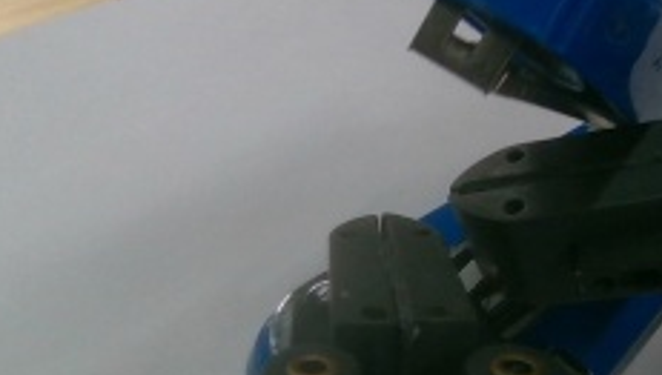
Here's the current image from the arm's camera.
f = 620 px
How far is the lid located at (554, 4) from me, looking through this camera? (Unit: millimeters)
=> 84 millimeters
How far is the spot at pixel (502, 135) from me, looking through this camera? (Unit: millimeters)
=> 198 millimeters
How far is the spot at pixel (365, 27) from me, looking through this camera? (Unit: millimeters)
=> 240 millimeters
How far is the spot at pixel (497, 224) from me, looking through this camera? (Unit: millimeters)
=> 96 millimeters
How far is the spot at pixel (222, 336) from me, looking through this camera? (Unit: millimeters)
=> 139 millimeters
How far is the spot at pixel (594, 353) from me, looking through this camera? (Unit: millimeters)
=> 127 millimeters
